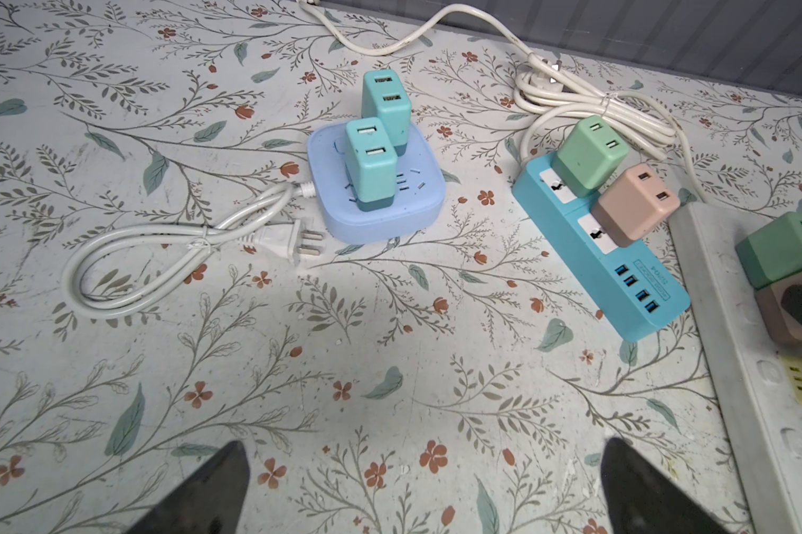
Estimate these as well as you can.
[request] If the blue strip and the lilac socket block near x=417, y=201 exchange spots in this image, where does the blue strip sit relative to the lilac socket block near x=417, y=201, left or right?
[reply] left
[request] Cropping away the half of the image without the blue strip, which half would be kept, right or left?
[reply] right
